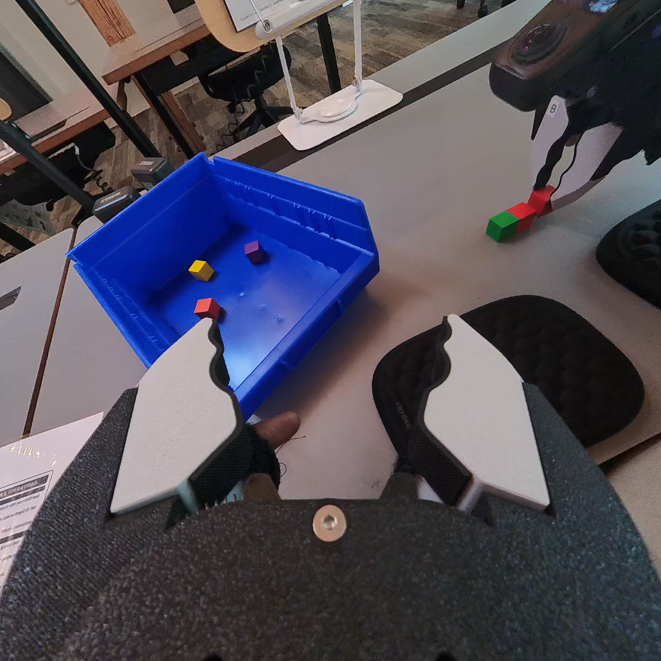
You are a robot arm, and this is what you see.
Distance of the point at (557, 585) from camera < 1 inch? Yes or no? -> no
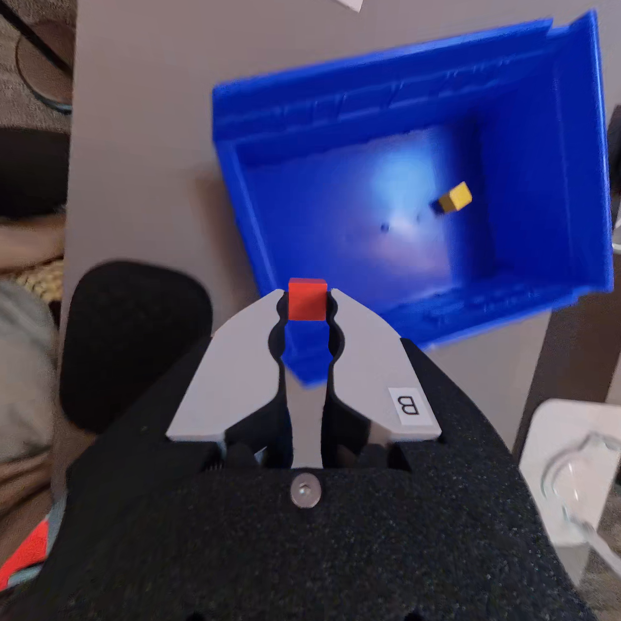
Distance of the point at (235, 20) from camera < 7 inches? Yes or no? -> no
